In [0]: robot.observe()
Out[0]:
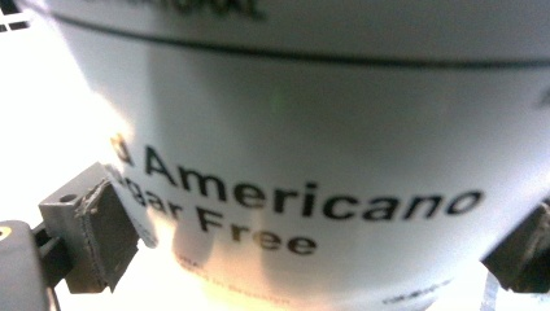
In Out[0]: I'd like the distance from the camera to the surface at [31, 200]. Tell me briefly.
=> I'd estimate 13.5 inches.
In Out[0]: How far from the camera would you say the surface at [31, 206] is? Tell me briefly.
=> That's 13.2 inches.
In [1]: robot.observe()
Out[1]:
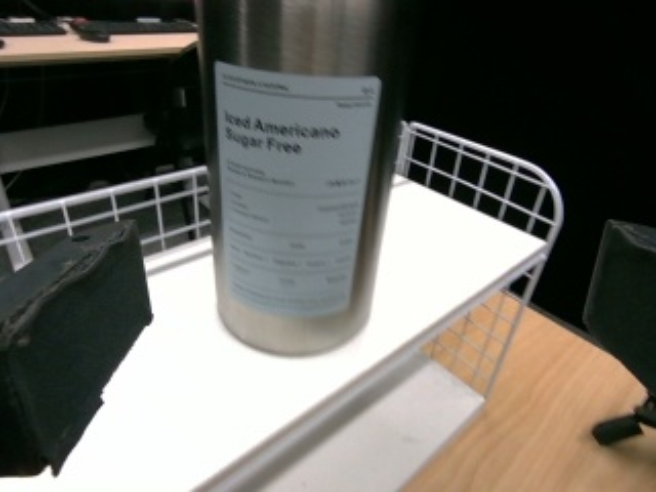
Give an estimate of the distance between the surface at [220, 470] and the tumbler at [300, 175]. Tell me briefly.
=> That's roughly 4.6 inches.
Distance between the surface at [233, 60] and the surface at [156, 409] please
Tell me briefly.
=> The distance is about 5.7 inches.
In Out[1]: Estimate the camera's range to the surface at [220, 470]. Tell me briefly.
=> Close to 6.7 inches.
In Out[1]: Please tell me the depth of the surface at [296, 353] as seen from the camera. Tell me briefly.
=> The surface at [296, 353] sits about 8.7 inches away.
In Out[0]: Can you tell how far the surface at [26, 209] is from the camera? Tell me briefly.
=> I'd say 13.1 inches.
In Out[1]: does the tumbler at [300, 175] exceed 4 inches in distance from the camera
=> yes
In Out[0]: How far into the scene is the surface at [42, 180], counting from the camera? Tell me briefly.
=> The depth is 14.5 inches.
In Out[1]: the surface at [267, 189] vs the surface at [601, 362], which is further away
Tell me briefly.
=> The surface at [601, 362] is more distant.
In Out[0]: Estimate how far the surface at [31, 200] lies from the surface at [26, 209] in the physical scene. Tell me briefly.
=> Straight line: 0.6 inches.
